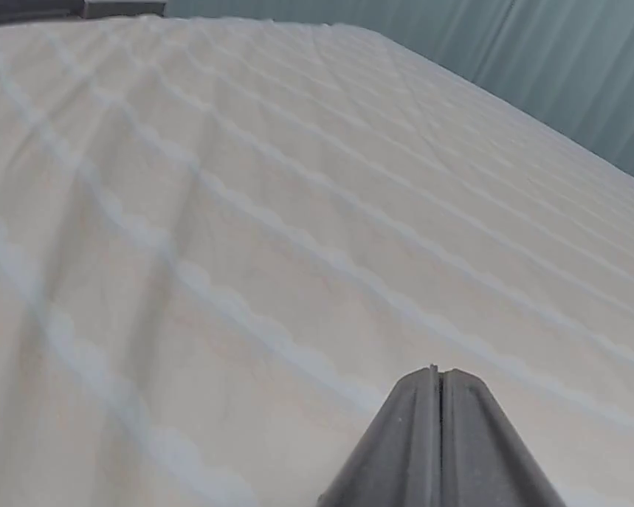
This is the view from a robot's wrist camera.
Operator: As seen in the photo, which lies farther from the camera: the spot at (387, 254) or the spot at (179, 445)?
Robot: spot at (387, 254)
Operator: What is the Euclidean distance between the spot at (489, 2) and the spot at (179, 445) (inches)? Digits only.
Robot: 55.4
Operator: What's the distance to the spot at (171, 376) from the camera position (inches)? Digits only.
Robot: 7.1
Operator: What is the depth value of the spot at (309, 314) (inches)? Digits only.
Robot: 9.0
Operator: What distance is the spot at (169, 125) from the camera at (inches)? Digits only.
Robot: 12.8
